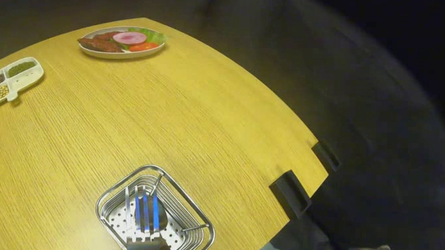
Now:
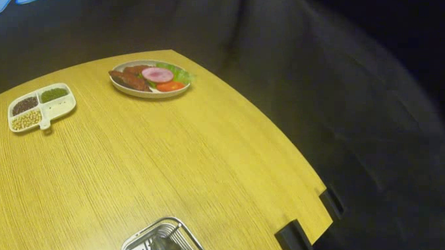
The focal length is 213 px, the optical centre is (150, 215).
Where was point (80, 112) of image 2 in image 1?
[49, 79]
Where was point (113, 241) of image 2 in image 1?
[91, 203]
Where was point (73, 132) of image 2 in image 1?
[42, 98]
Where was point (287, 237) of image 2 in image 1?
[282, 188]
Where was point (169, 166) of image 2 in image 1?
[147, 120]
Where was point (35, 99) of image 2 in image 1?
[2, 76]
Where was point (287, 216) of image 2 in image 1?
[281, 167]
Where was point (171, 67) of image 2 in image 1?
[143, 31]
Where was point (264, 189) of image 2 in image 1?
[253, 140]
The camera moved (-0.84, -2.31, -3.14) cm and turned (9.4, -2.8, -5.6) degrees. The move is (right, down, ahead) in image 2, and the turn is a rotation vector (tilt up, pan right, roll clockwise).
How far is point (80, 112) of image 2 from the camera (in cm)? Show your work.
Same point in image 1: (49, 79)
Lens distortion: too large to triangulate
Depth by eye ~ 40.7 cm
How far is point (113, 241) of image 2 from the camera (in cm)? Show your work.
Same point in image 1: (91, 203)
Lens distortion: too large to triangulate
Depth by eye ~ 31.2 cm
